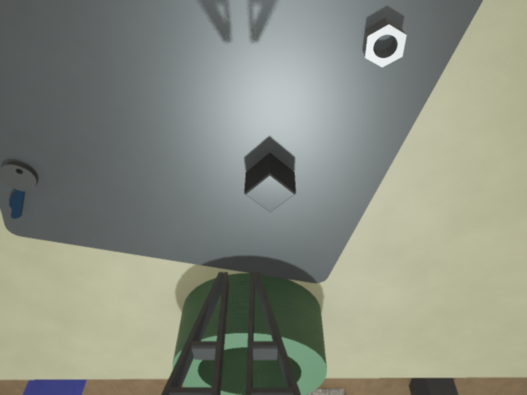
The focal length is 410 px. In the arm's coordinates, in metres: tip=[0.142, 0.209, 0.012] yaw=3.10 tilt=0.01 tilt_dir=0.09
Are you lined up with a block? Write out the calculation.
Block: pixel (270, 183)
Spot straight below the gripper: (249, 135)
Gap right in the image ≈ 0.012 m
Gap up in the image ≈ -0.017 m
Image right, in the arm's axes = (cos(yaw), sin(yaw)) = (cos(3.10), sin(3.10)) = (-0.999, 0.042)
Image up, in the arm's axes = (-sin(yaw), cos(yaw)) = (-0.042, -0.999)
Move = gap right * image right + gap up * image up = 0.012 * (-0.999, 0.042) + (-0.017) * (-0.042, -0.999) = (-0.011, 0.017) m
Goal = tip + move = (0.142, 0.209) + (-0.011, 0.017) = (0.131, 0.226) m
Distance to move = sqrt((-0.011)^2 + 0.017^2) = 0.02025 m
Lined up (within 0.02 m)? 0.02025 >= 0.02, so no
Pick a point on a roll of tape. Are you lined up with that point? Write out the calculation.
Roll of tape: pixel (292, 325)
Spot straight below the gripper: (249, 135)
Gap right in the image ≈ 0.027 m
Gap up in the image ≈ -0.129 m
Image right, in the arm's axes = (cos(yaw), sin(yaw)) = (cos(3.10), sin(3.10)) = (-0.999, 0.042)
Image up, in the arm's axes = (-sin(yaw), cos(yaw)) = (-0.042, -0.999)
Move = gap right * image right + gap up * image up = 0.027 * (-0.999, 0.042) + (-0.129) * (-0.042, -0.999) = (-0.022, 0.130) m
Goal = tip + move = (0.142, 0.209) + (-0.022, 0.130) = (0.120, 0.339) m
Distance to move = sqrt((-0.022)^2 + 0.130^2) = 0.132 m
Lined up (within 0.02 m)? 0.132 >= 0.02, so no
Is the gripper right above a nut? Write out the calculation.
Nut: pixel (389, 51)
Spot straight below the gripper: (249, 135)
Gap right in the image ≈ 0.064 m
Gap up in the image ≈ 0.047 m
Image right, in the arm's axes = (cos(yaw), sin(yaw)) = (cos(3.10), sin(3.10)) = (-0.999, 0.042)
Image up, in the arm's axes = (-sin(yaw), cos(yaw)) = (-0.042, -0.999)
Move = gap right * image right + gap up * image up = 0.064 * (-0.999, 0.042) + 0.047 * (-0.042, -0.999) = (-0.066, -0.044) m
Goal = tip + move = (0.142, 0.209) + (-0.066, -0.044) = (0.076, 0.165) m
Distance to move = sqrt((-0.066)^2 + (-0.044)^2) = 0.079 m
Lined up (within 0.02 m)? 0.079 >= 0.02, so no
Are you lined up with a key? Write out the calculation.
Key: pixel (18, 183)
Spot straight below the gripper: (249, 135)
Gap right in the image ≈ -0.135 m
Gap up in the image ≈ -0.032 m
Image right, in the arm's axes = (cos(yaw), sin(yaw)) = (cos(3.10), sin(3.10)) = (-0.999, 0.042)
Image up, in the arm's axes = (-sin(yaw), cos(yaw)) = (-0.042, -0.999)
Move = gap right * image right + gap up * image up = -0.135 * (-0.999, 0.042) + (-0.032) * (-0.042, -0.999) = (0.136, 0.026) m
Goal = tip + move = (0.142, 0.209) + (0.136, 0.026) = (0.278, 0.235) m
Distance to move = sqrt(0.136^2 + 0.026^2) = 0.138 m
Lined up (within 0.02 m)? 0.138 >= 0.02, so no
